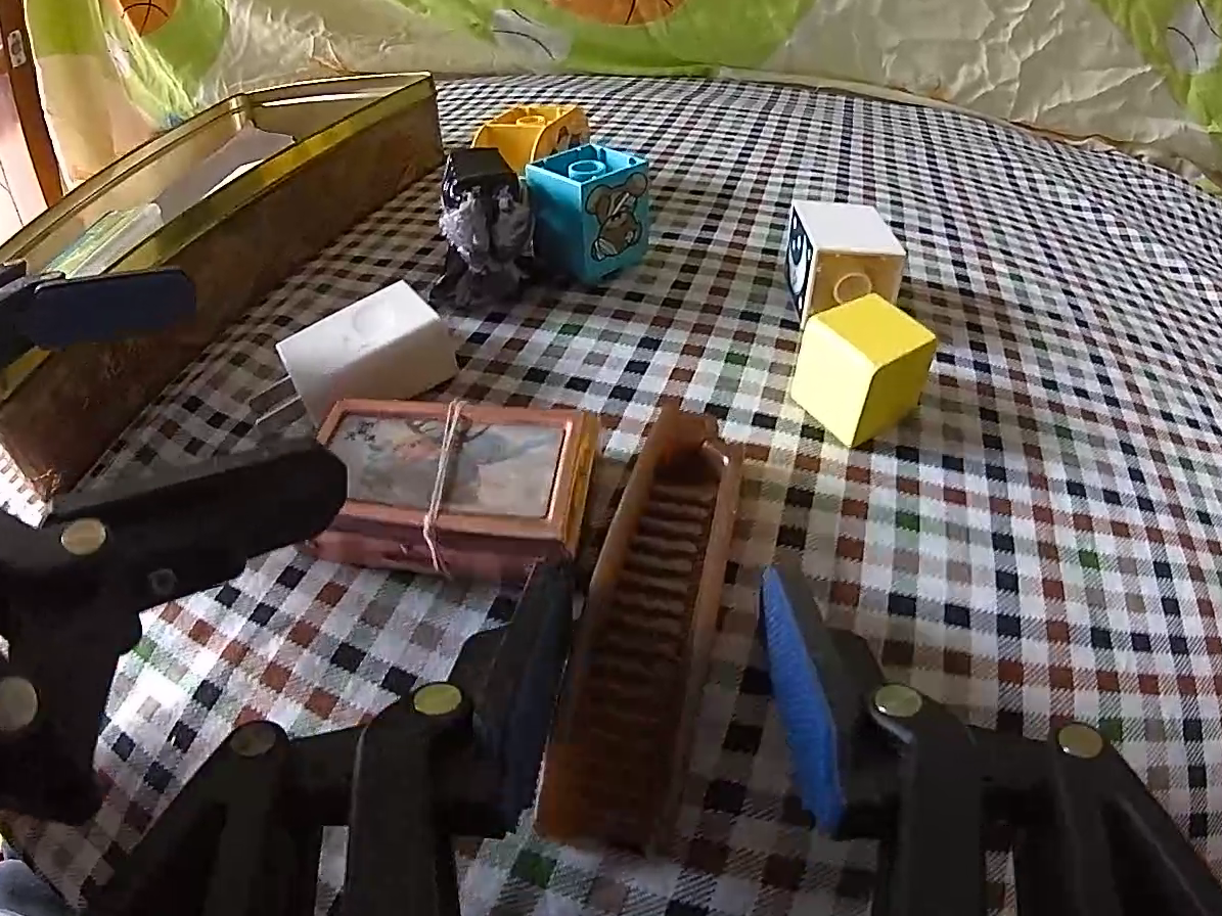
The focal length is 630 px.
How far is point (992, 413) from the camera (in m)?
0.18
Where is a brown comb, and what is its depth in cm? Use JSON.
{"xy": [612, 781], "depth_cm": 9.5}
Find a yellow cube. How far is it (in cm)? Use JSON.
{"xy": [867, 357], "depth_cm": 14.9}
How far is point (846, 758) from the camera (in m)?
0.06
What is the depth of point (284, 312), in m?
0.21
